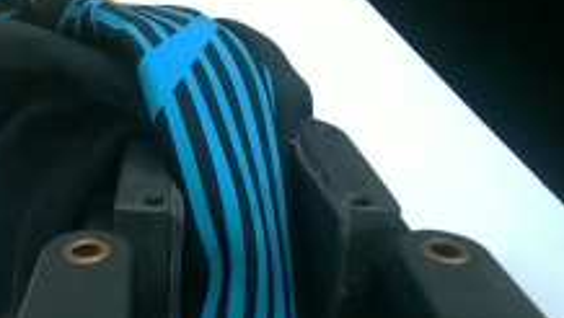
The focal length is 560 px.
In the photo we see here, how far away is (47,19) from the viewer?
11.7 centimetres

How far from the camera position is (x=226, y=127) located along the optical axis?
0.288ft

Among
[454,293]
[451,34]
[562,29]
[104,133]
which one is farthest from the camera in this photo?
[451,34]

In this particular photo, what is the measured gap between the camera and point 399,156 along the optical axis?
1.297ft

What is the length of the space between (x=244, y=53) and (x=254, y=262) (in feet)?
0.12

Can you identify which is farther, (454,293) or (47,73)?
(47,73)

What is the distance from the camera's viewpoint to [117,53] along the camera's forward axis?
0.312 ft

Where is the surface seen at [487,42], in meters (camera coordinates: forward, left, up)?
(1.190, -0.402, 0.235)

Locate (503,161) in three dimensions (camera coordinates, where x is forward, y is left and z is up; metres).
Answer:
(0.448, -0.160, -0.001)

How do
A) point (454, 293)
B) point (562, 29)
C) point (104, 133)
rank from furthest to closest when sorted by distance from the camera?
point (562, 29) → point (104, 133) → point (454, 293)

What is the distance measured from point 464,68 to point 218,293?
48.71 inches

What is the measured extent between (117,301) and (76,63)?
0.165 ft

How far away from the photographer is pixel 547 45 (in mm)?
1121

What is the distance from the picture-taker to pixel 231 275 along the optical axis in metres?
0.08

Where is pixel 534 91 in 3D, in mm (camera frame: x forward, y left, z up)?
(1155, -470, 131)

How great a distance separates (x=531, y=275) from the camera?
38.5cm

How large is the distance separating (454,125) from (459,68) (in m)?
0.85

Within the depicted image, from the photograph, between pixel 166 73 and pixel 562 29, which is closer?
pixel 166 73

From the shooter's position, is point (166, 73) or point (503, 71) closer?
point (166, 73)

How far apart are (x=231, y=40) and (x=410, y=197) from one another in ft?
0.96

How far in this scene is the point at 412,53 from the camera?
1.581 ft

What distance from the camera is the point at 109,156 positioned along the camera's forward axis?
9.1 cm
